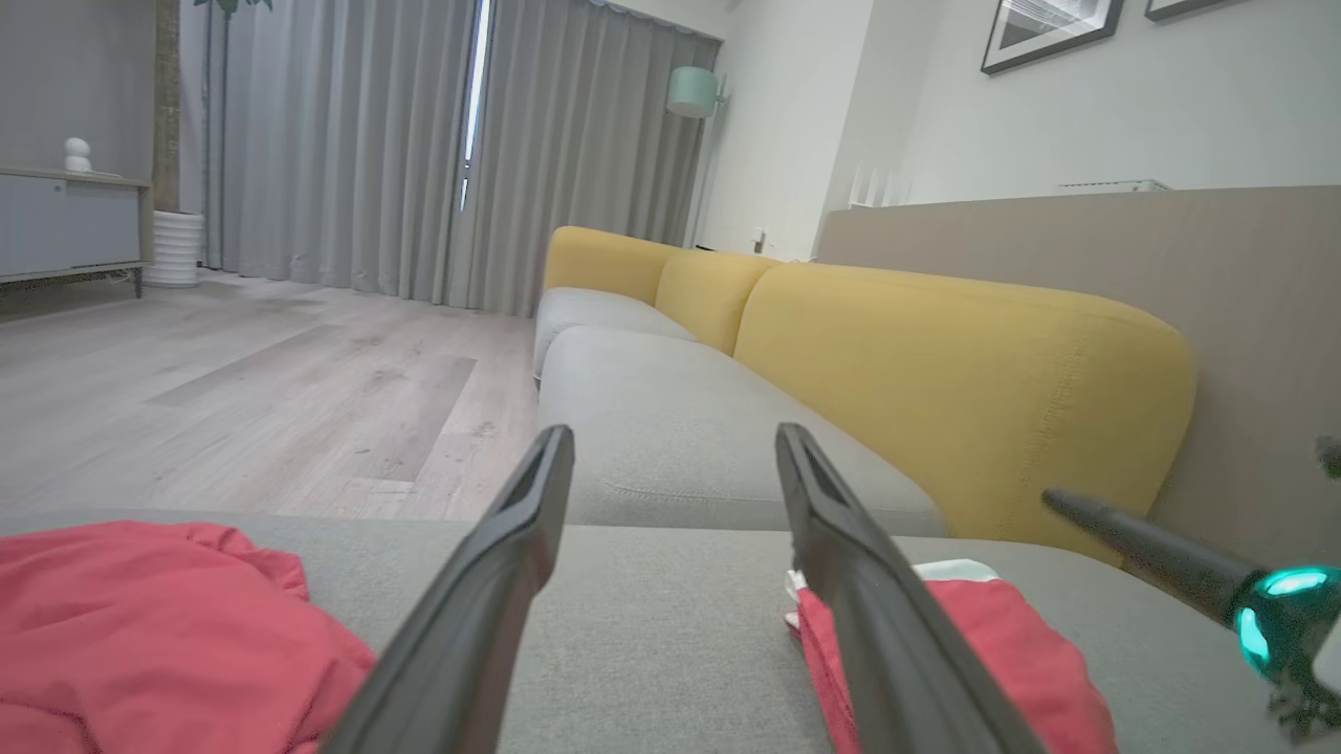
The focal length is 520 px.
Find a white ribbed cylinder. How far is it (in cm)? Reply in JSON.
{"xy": [179, 228], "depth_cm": 231.3}
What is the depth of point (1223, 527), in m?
0.711
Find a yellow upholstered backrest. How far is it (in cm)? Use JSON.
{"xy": [1012, 389], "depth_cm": 73.6}
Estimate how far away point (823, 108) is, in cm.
195.7
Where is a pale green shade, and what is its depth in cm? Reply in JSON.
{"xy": [691, 101], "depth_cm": 293.5}
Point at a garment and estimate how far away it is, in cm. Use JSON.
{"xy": [174, 652], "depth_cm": 18.4}
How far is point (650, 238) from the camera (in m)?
3.623
